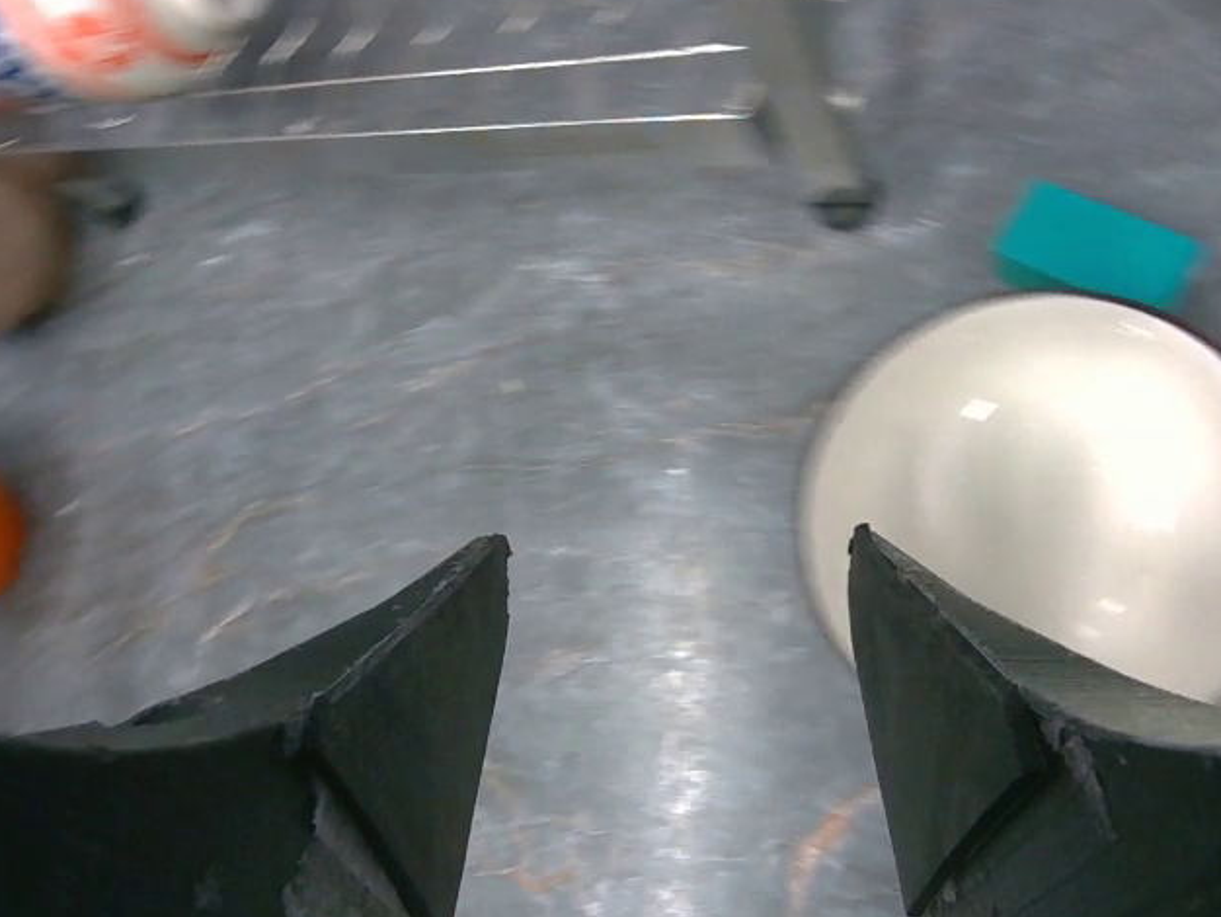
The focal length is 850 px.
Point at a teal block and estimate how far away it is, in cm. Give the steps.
Pixel: (1071, 248)
Edge pixels: (1006, 225), (1183, 293)
Size in pixels = √((1183 - 1006)² + (293 - 225)²) = 190 px
Actual size ≈ 5.1 cm
Distance = focal length · actual size / size in pixels = 850 · 5.1 / 190 = 22.8 cm
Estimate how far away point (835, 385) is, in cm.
28.6
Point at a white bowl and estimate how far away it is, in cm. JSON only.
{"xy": [1054, 445], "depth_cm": 21.4}
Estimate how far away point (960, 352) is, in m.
0.212
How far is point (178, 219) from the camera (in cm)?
42.1
